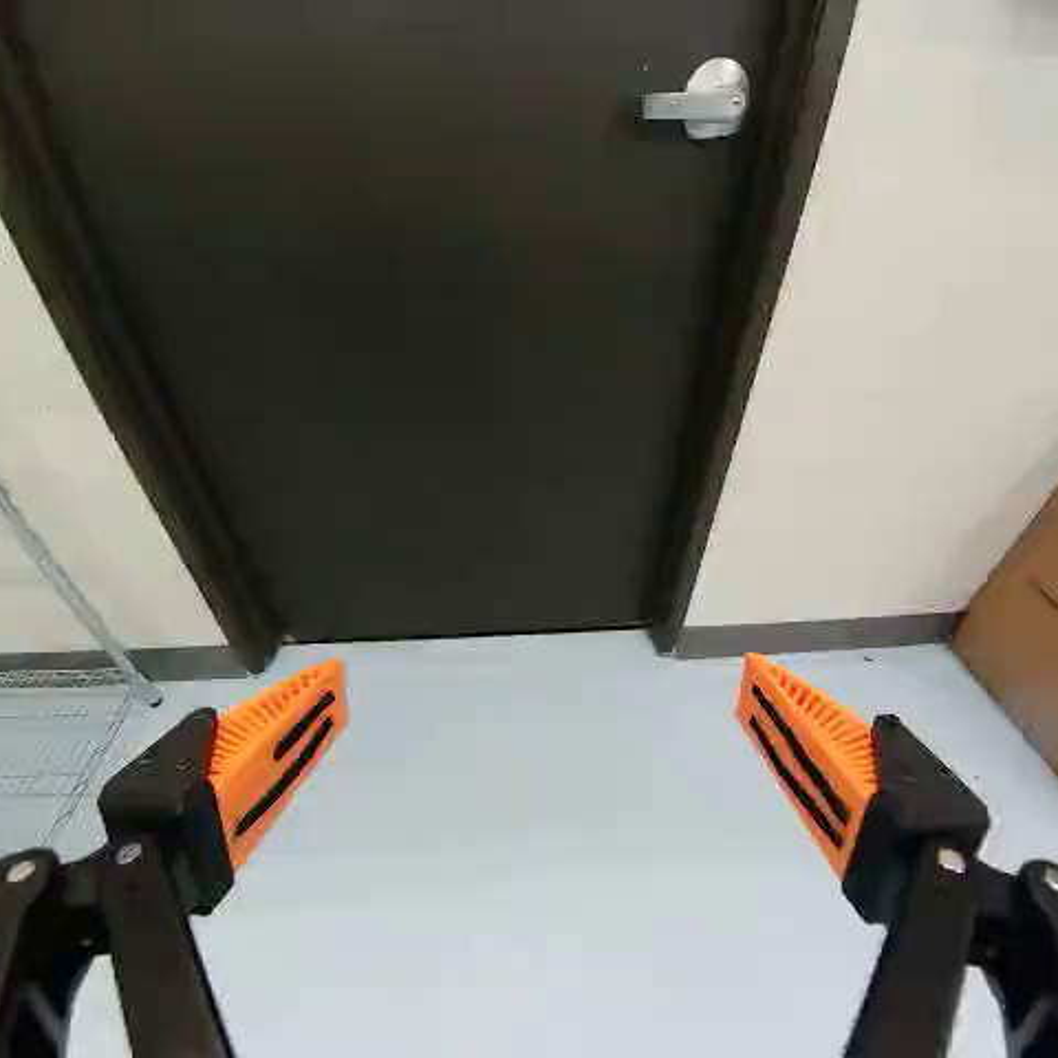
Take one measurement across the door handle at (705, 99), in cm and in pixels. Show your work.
Real span: about 13.1 cm
Opposite edges: (642, 99), (748, 99)
Span in pixels = 748 - 642 = 106 px
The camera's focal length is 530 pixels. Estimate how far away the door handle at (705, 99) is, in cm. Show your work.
Distance = focal length * real span / span in pixels = 530 * 13.1 / 106 = 65.5 cm
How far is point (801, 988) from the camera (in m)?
0.769
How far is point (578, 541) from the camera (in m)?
1.144
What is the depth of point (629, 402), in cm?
94.4
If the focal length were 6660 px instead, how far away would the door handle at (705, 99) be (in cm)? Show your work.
Distance = focal length * real span / span in pixels = 6660 * 13.1 / 106 = 823.1 cm
